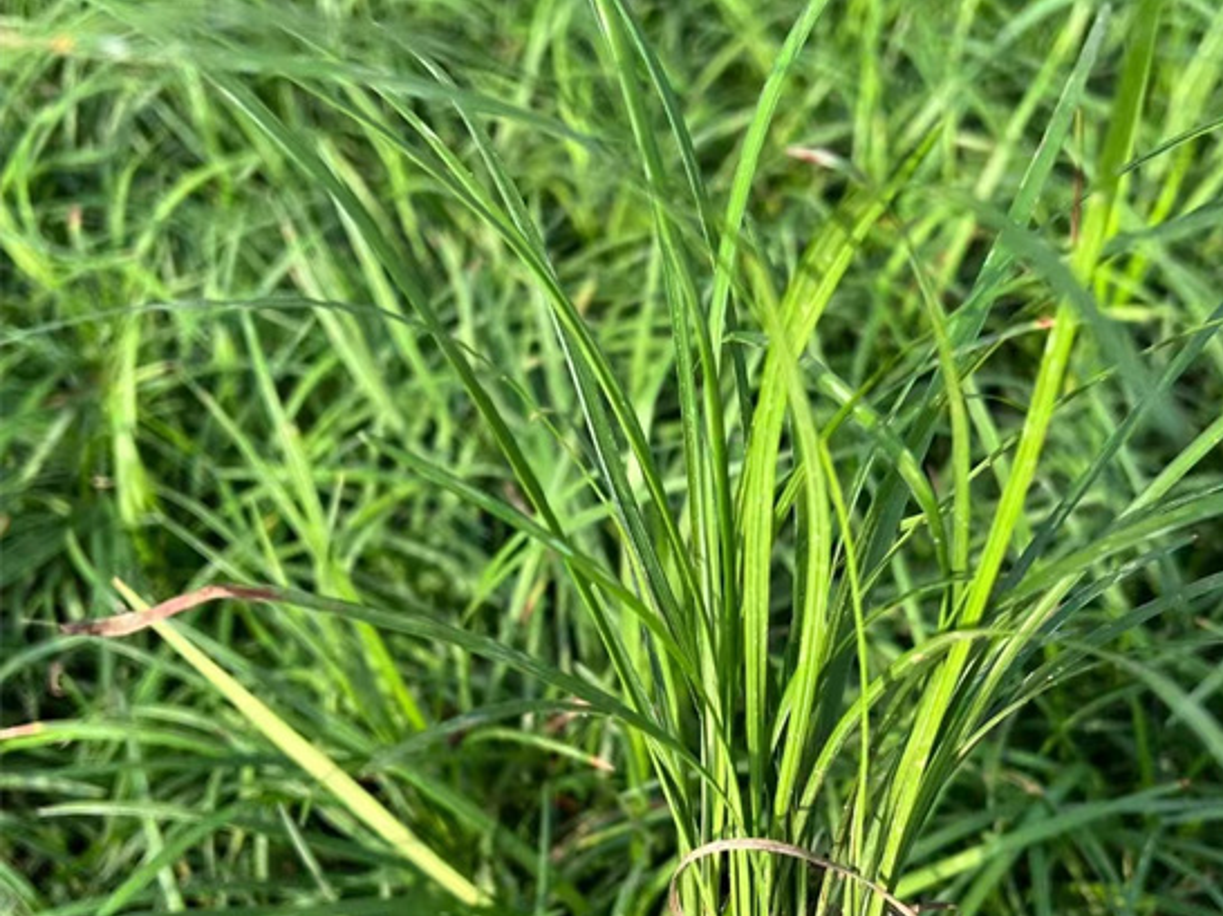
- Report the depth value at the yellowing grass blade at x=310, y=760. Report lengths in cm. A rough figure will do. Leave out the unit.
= 50
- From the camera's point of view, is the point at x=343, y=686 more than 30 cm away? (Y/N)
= Y
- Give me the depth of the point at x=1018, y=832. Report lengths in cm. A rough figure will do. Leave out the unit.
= 51
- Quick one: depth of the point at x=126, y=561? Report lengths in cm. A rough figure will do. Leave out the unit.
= 64
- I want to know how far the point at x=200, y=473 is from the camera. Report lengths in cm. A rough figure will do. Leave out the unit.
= 68
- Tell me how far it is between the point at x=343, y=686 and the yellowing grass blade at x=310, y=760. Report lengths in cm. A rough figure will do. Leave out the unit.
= 8
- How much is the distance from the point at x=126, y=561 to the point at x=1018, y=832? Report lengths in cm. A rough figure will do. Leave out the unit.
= 30
